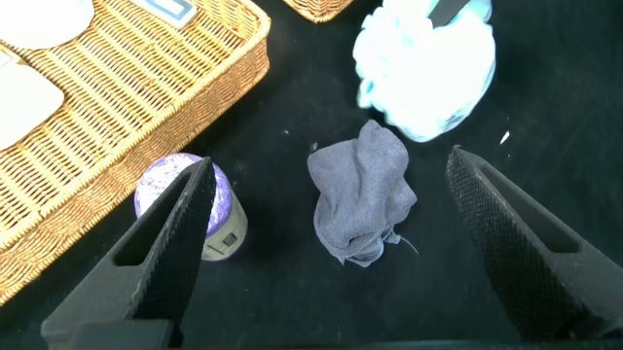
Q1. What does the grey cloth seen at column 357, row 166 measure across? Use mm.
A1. Approximately 95 mm.

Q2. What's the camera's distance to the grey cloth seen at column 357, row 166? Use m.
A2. Approximately 0.287 m.

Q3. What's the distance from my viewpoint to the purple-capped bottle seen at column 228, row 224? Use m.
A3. Approximately 0.220 m.

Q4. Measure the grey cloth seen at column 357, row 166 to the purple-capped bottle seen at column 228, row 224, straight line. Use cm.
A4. Approximately 12.9 cm.

